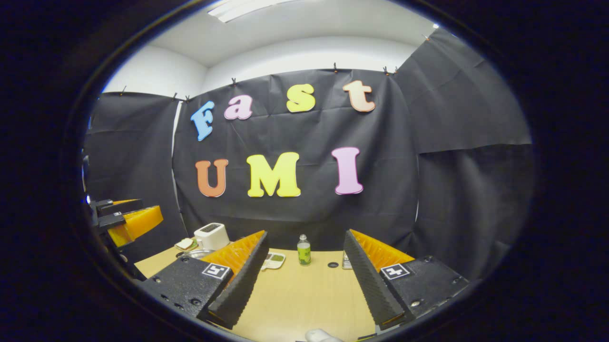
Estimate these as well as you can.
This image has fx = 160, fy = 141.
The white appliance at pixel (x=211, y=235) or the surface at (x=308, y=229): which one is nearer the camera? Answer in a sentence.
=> The white appliance at pixel (x=211, y=235) is in front.
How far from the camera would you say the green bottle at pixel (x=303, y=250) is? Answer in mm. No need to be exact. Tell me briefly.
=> Around 623 mm.
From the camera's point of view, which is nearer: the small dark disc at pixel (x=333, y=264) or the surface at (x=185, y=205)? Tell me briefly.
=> Looks like the small dark disc at pixel (x=333, y=264).
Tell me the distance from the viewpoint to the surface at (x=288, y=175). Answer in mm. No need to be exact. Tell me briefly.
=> 944 mm.
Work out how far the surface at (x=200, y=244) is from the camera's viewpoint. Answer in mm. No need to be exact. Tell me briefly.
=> Around 616 mm.
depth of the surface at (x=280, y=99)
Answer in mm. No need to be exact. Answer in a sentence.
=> It's roughly 957 mm from the lens.
